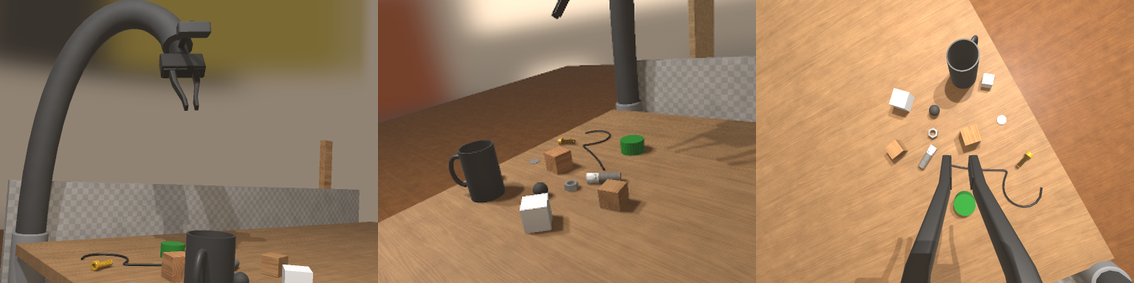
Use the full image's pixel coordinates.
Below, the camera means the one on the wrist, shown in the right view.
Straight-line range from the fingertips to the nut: 0.340 metres.
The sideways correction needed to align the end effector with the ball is 0.046 metres to the left.
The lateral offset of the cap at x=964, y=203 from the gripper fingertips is 0.037 metres to the right.
